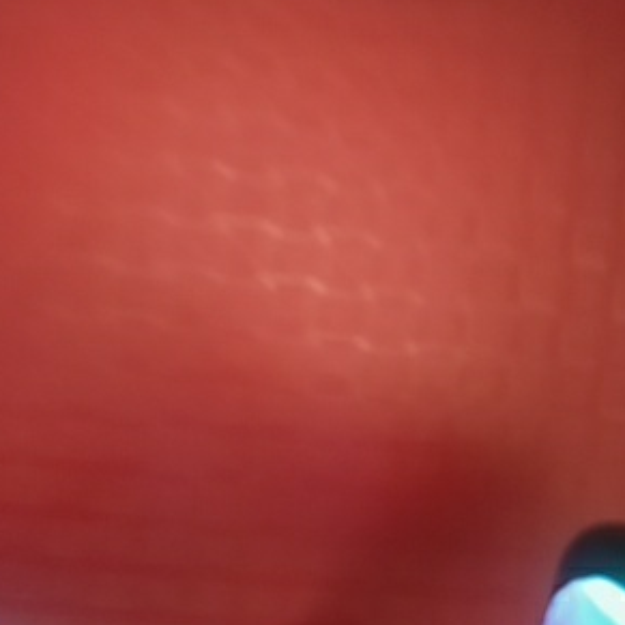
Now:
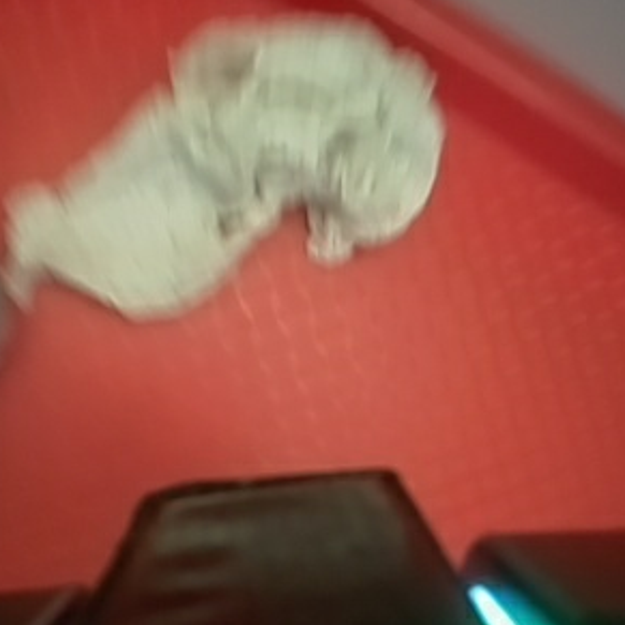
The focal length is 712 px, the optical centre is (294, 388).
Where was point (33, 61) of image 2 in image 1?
out of view
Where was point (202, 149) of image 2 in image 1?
out of view
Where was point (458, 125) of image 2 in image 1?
out of view
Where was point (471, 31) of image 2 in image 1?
out of view
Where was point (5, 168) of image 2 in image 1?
out of view
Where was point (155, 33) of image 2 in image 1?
out of view
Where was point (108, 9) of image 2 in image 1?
out of view
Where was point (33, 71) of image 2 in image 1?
out of view
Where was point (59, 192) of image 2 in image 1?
out of view
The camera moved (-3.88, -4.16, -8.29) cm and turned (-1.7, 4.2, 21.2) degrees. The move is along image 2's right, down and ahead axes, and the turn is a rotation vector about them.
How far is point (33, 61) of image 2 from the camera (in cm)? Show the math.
In image 1: out of view, so can't triangulate
Depth by eye ≈ 18.0 cm
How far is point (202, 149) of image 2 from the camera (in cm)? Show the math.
In image 1: out of view, so can't triangulate
Depth by eye ≈ 18.4 cm
